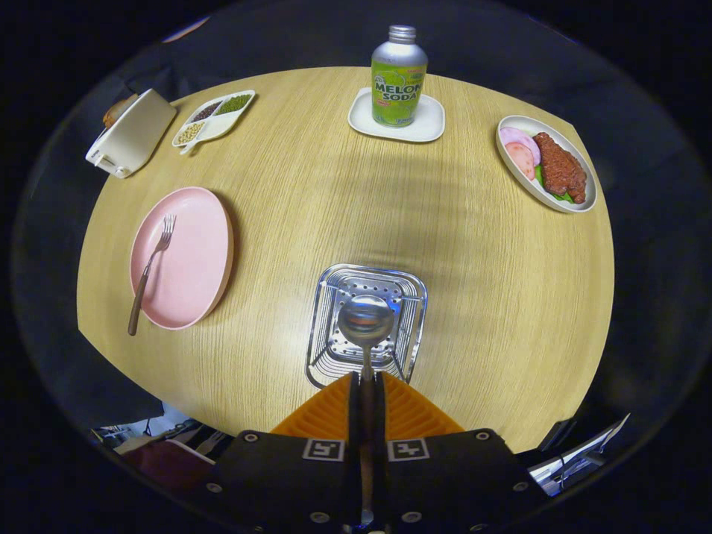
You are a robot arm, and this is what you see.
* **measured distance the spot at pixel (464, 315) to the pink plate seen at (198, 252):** 13.0 inches
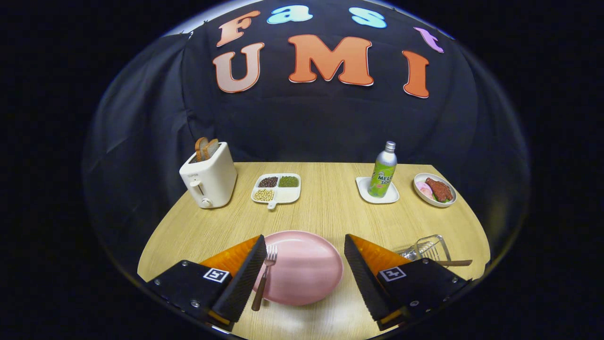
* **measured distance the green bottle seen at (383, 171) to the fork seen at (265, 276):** 15.9 inches
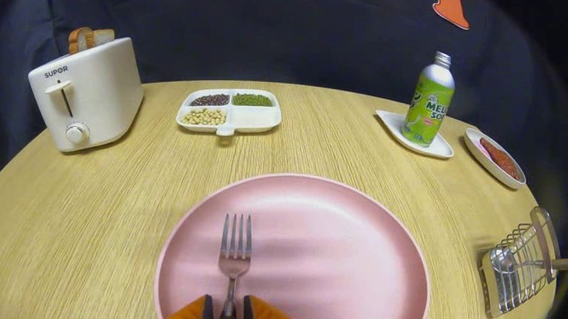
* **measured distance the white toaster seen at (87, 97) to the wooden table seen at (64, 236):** 7.6 inches
